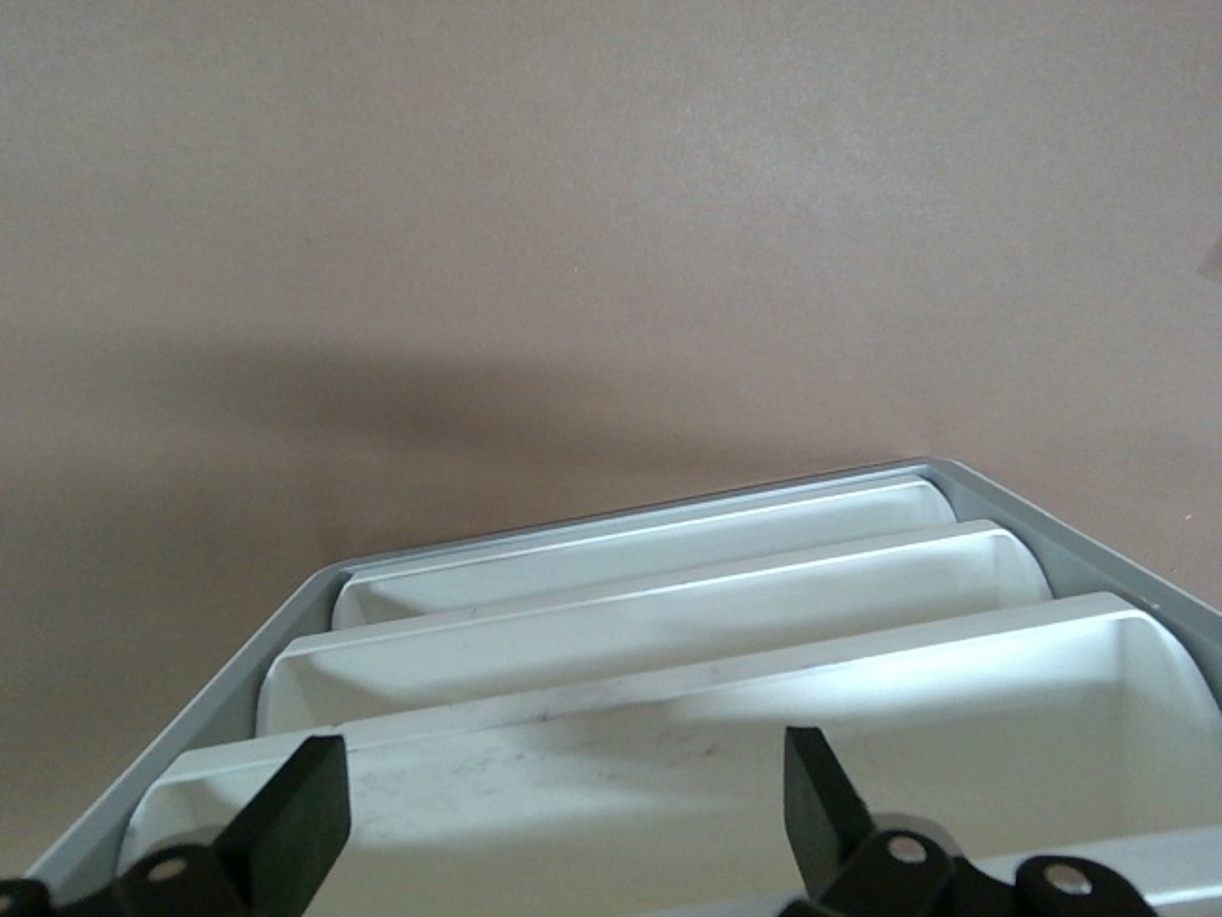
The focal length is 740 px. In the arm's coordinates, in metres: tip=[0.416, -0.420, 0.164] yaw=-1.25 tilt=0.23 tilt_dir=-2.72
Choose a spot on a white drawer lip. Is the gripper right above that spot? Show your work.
White drawer lip: pixel (631, 696)
Spot straight below the gripper: (573, 695)
Error right in the picture: about 0.014 m
Error up in the picture: about 0.000 m
Picture right, in the arm's axes = (cos(yaw), sin(yaw)) = (cos(-1.25), sin(-1.25)) = (0.315, -0.949)
Picture up, in the arm's axes = (-sin(yaw), cos(yaw)) = (0.949, 0.315)
Move = error right * picture right + error up * picture up = 0.014 * (0.315, -0.949) + 0.000 * (0.949, 0.315) = (0.004, -0.013) m
Goal = tip + move = (0.416, -0.420) + (0.004, -0.013) = (0.420, -0.433) m
Length of the move = sqrt(0.004^2 + (-0.013)^2) = 0.014 m
Lined up (within 0.02 m)? 0.014 < 0.02, so yes
